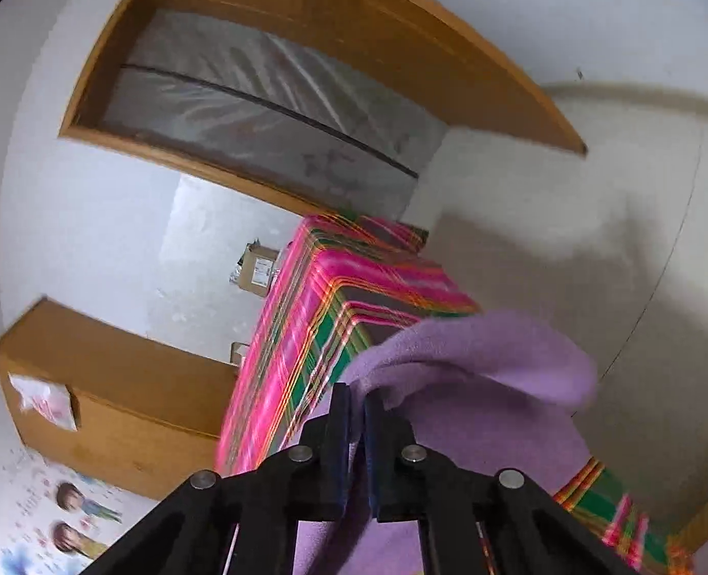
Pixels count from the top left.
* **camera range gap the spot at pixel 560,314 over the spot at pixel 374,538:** 639 mm
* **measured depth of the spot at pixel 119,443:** 1074 mm
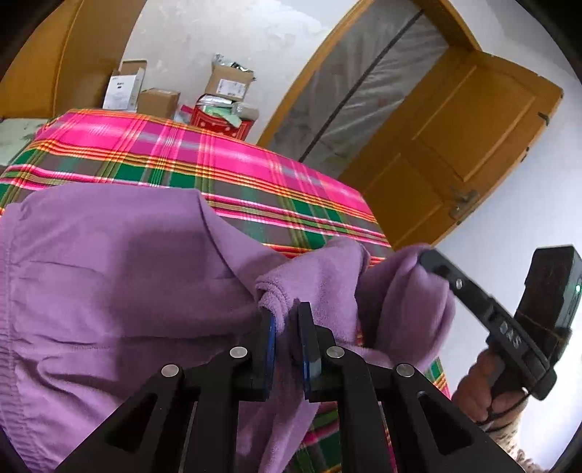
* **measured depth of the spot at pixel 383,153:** 1421 mm
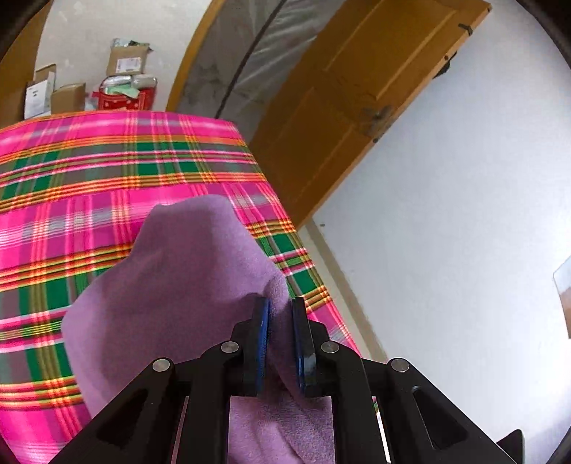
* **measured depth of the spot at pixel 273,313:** 112 mm
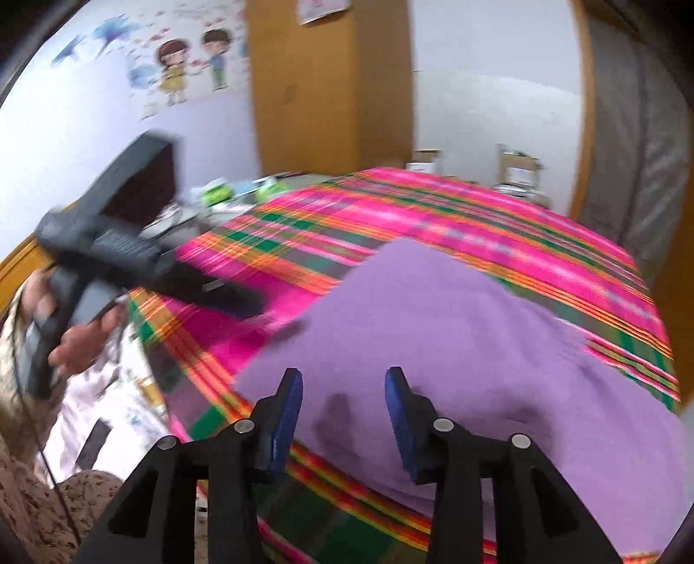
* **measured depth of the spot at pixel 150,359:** 208 mm
